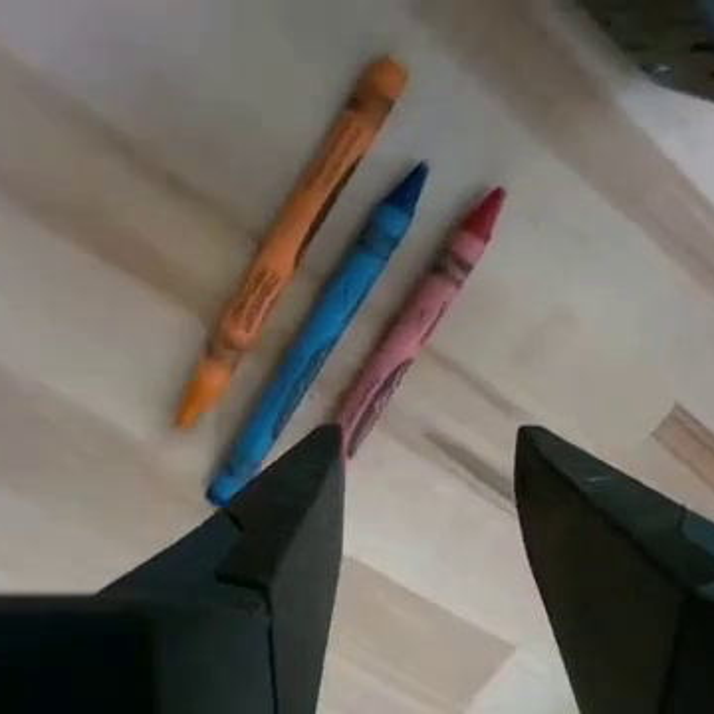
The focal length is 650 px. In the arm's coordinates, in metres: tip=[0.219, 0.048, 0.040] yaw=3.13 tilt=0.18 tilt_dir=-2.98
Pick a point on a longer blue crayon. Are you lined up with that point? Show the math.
Longer blue crayon: pixel (385, 229)
Going straight down, the gripper lands at: (392, 361)
Error right in the image ≈ -0.001 m
Error up in the image ≈ 0.032 m
Image right, in the arm's axes = (cos(yaw), sin(yaw)) = (cos(3.13), sin(3.13)) = (-1.000, 0.012)
Image up, in the arm's axes = (-sin(yaw), cos(yaw)) = (-0.012, -1.000)
Move = error right · image right + error up · image up = -0.001 · (-1.000, 0.012) + 0.032 · (-0.012, -1.000) = (0.001, -0.032) m
Goal = tip + move = (0.219, 0.048) + (0.001, -0.032) = (0.220, 0.016) m
Length of the move = √(0.001² + (-0.032)²) = 0.032 m
Lined up (within 0.02 m)? 0.032 ≥ 0.02, so no
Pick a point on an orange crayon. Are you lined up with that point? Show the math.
Orange crayon: pixel (381, 82)
Going straight down, the gripper lands at: (392, 361)
Error right in the image ≈ -0.003 m
Error up in the image ≈ 0.063 m
Image right, in the arm's axes = (cos(yaw), sin(yaw)) = (cos(3.13), sin(3.13)) = (-1.000, 0.012)
Image up, in the arm's axes = (-sin(yaw), cos(yaw)) = (-0.012, -1.000)
Move = error right · image right + error up · image up = -0.003 · (-1.000, 0.012) + 0.063 · (-0.012, -1.000) = (0.002, -0.063) m
Goal = tip + move = (0.219, 0.048) + (0.002, -0.063) = (0.221, -0.015) m
Length of the move = √(0.002² + (-0.063)²) = 0.063 m
Lined up (within 0.02 m)? 0.063 ≥ 0.02, so no
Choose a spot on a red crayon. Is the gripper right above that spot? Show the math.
Red crayon: pixel (435, 294)
Going straight down, the gripper lands at: (392, 361)
Error right in the image ≈ 0.010 m
Error up in the image ≈ 0.016 m
Image right, in the arm's axes = (cos(yaw), sin(yaw)) = (cos(3.13), sin(3.13)) = (-1.000, 0.012)
Image up, in the arm's axes = (-sin(yaw), cos(yaw)) = (-0.012, -1.000)
Move = error right · image right + error up · image up = 0.010 · (-1.000, 0.012) + 0.016 · (-0.012, -1.000) = (-0.010, -0.016) m
Goal = tip + move = (0.219, 0.048) + (-0.010, -0.016) = (0.209, 0.032) m
Length of the move = √((-0.010)² + (-0.016)²) = 0.019 m
Lined up (within 0.02 m)? 0.019 < 0.02, so yes
